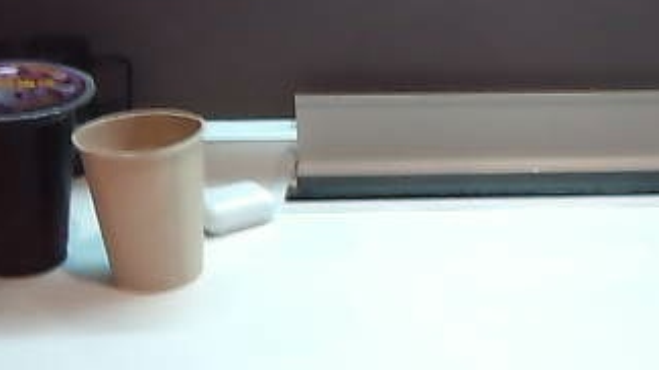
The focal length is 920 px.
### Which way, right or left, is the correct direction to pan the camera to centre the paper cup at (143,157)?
left

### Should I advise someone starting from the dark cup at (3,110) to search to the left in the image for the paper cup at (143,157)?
no

